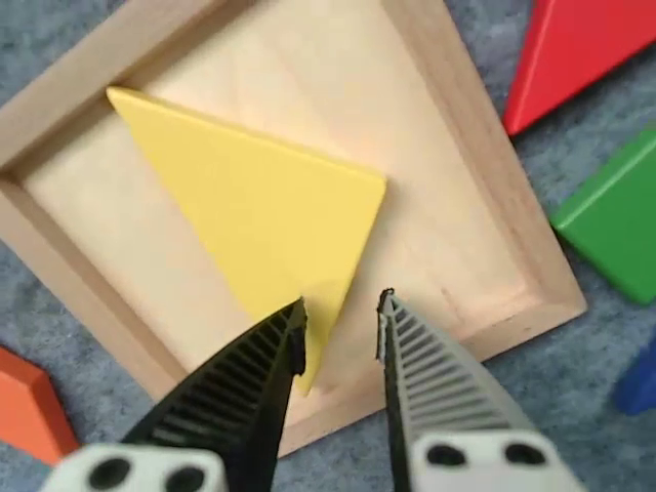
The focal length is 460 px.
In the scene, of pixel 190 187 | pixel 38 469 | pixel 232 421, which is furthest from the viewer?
pixel 38 469

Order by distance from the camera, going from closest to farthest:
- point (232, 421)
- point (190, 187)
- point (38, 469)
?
1. point (232, 421)
2. point (190, 187)
3. point (38, 469)

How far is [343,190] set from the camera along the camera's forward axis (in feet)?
0.36

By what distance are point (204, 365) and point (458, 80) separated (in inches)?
3.27

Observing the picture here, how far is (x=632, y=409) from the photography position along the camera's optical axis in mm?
131

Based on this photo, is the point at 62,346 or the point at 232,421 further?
the point at 62,346

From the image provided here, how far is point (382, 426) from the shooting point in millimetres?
150

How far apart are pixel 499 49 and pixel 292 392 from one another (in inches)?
4.39

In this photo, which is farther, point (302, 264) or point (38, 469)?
point (38, 469)

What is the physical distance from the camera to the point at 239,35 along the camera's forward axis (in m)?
0.11

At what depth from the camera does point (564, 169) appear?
4.66 inches

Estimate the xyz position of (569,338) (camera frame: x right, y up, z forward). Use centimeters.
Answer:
(7.1, -2.7, 13.6)

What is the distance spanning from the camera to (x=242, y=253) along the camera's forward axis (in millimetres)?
122

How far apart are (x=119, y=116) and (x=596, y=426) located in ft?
0.55

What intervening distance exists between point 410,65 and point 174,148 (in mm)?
59

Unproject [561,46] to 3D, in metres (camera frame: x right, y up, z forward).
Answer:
(0.050, 0.043, 0.099)

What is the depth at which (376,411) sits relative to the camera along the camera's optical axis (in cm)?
14.8

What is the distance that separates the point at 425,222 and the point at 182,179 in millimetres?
63

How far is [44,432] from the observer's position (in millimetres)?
142

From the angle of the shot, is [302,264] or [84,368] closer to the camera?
[302,264]

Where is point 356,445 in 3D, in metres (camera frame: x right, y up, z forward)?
(0.010, -0.066, 0.153)

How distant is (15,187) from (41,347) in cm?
5.3

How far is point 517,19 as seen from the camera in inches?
4.18
